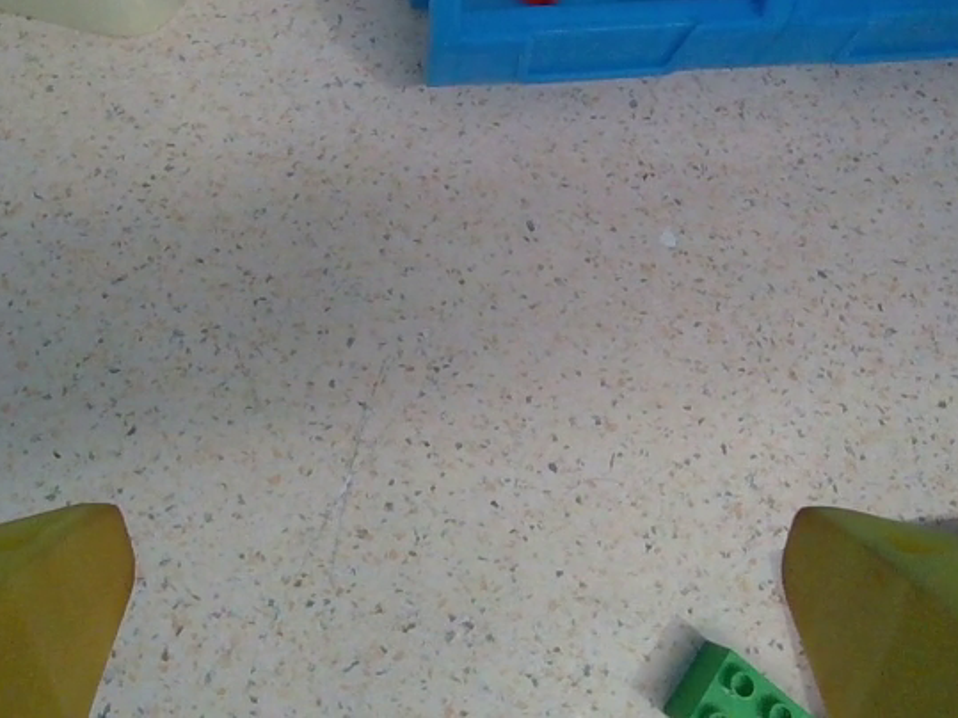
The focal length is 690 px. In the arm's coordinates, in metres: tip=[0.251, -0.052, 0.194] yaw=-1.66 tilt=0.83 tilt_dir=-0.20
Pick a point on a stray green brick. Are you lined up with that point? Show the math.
Stray green brick: at (734, 692)
Spot straight below the gripper: (403, 541)
Gap right in the image ≈ 0.117 m
Gap up in the image ≈ -0.050 m
Image right, in the arm's axes = (cos(yaw), sin(yaw)) = (cos(-1.66), sin(-1.66)) = (-0.089, -0.996)
Image up, in the arm's axes = (-sin(yaw), cos(yaw)) = (0.996, -0.089)
Move = gap right × image right + gap up × image up = 0.117 × (-0.089, -0.996) + (-0.050) × (0.996, -0.089) = (-0.060, -0.112) m
New position = tip + move = (0.251, -0.052) + (-0.060, -0.112) = (0.191, -0.164) m
Length of the move = √((-0.060)² + (-0.112)²) = 0.127 m
Lined up (within 0.02 m)? 0.127 ≥ 0.02, so no
